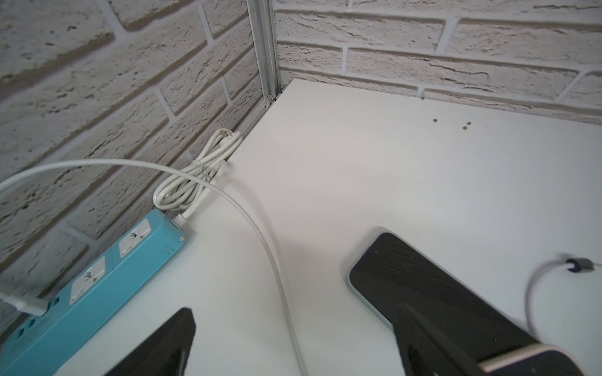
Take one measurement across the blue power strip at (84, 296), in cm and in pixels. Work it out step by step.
Actual size ~ 5.2 cm
Edge pixels: (70, 282), (108, 320)
Size in pixels = sqrt((108 - 70)**2 + (320 - 282)**2) = 54 px
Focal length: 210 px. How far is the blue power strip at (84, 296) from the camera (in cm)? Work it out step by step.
Distance from the camera = focal length * actual size / size in pixels = 210 * 5.2 / 54 = 20.2 cm
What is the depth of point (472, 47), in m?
0.31
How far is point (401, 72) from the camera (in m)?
0.37
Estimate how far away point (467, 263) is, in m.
0.21
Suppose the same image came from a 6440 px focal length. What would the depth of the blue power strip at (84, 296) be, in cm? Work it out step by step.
Distance from the camera = focal length * actual size / size in pixels = 6440 * 5.2 / 54 = 620.1 cm
